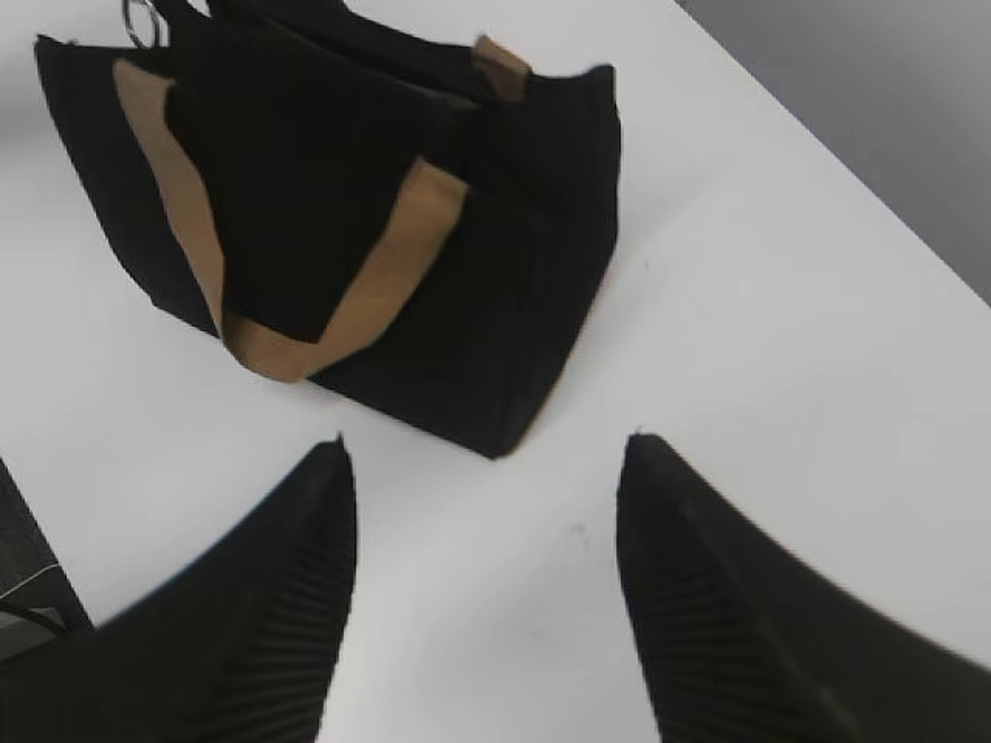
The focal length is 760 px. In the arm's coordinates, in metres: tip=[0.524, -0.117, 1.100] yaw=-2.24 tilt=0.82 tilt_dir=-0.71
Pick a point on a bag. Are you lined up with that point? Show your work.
Bag: pixel (513, 265)
Where the gripper would land if lowered straight down: (456, 611)
Error right in the picture ≈ 0.021 m
Error up in the picture ≈ 0.141 m
Picture right, in the arm's axes = (cos(yaw), sin(yaw)) = (cos(-2.24), sin(-2.24)) = (-0.620, -0.784)
Picture up, in the arm's axes = (-sin(yaw), cos(yaw)) = (0.784, -0.620)
Move = error right × picture right + error up × picture up = 0.021 × (-0.620, -0.784) + 0.141 × (0.784, -0.620) = (0.098, -0.104) m
New position = tip + move = (0.524, -0.117) + (0.098, -0.104) = (0.622, -0.221) m
Length of the move = √(0.098² + (-0.104)²) = 0.143 m
Lined up (within 0.02 m)? 0.143 ≥ 0.02, so no
